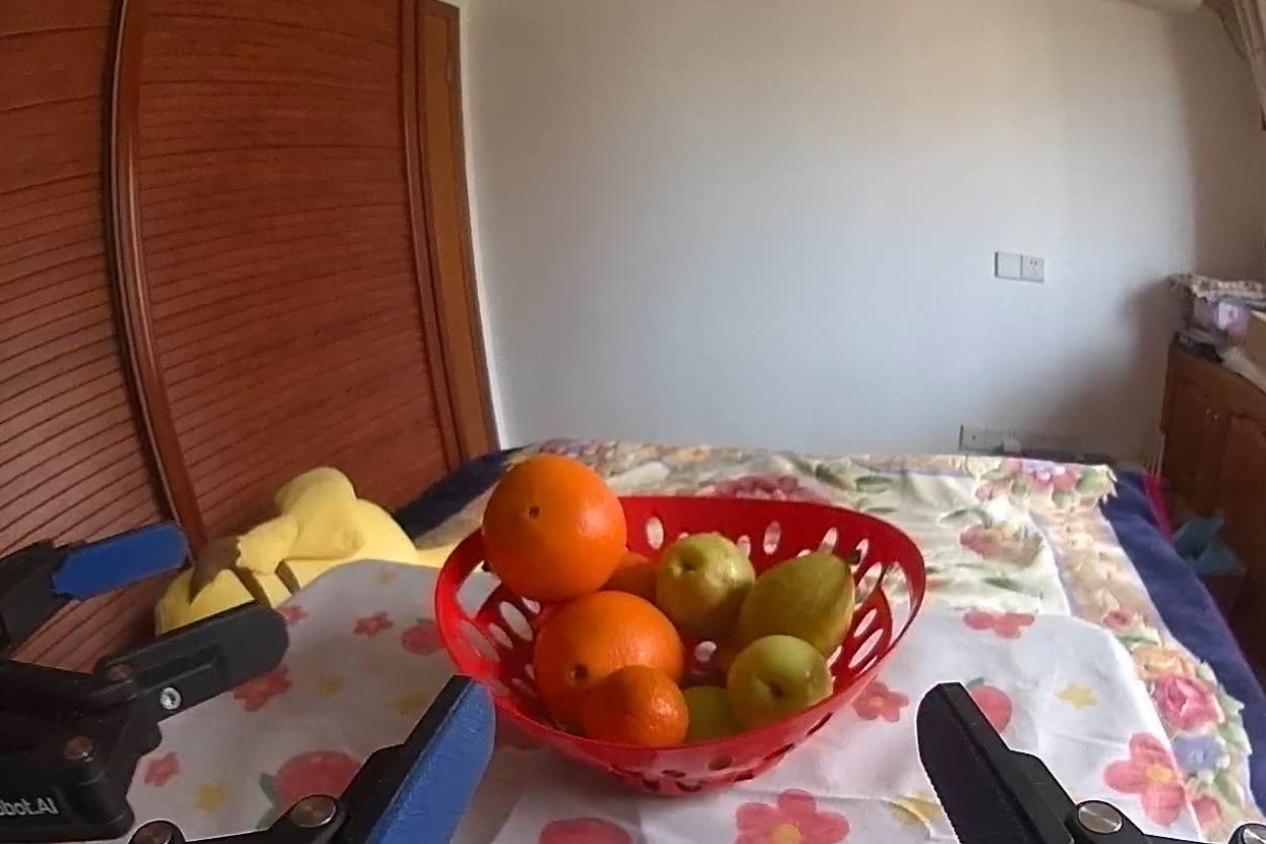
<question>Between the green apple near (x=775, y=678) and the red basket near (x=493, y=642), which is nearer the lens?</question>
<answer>The green apple</answer>
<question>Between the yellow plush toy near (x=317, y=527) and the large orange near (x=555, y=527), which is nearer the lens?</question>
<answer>The large orange</answer>
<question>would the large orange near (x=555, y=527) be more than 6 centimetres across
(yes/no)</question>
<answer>Yes</answer>
